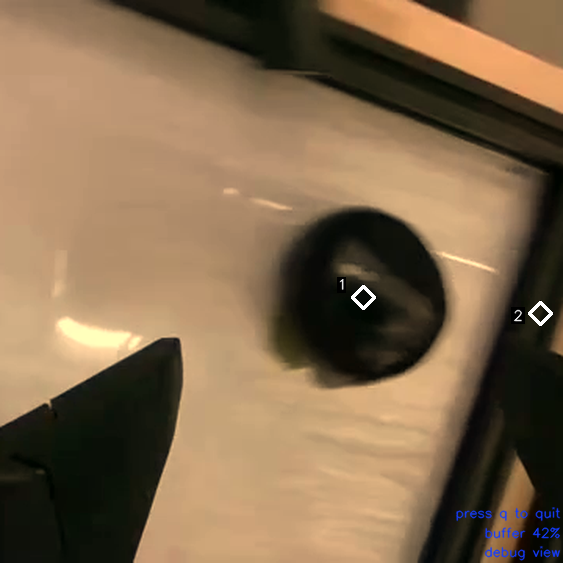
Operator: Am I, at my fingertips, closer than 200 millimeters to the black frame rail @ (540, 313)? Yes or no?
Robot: Yes.
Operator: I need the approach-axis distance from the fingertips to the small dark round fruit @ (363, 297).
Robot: 66 millimeters.
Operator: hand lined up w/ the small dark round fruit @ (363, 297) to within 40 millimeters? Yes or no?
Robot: Yes.
